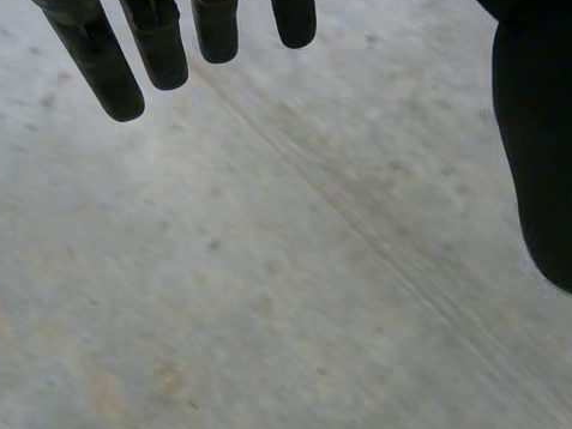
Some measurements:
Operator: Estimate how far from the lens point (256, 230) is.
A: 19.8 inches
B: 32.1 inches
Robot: A
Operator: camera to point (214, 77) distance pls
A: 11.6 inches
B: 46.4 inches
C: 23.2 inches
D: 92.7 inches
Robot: C
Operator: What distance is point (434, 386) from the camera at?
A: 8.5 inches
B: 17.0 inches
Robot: B
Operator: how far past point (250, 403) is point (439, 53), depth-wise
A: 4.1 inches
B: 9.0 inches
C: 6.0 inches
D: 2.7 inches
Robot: C
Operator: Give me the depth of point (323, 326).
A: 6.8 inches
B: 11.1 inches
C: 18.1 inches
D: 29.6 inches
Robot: C
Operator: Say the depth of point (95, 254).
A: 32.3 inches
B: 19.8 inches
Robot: B
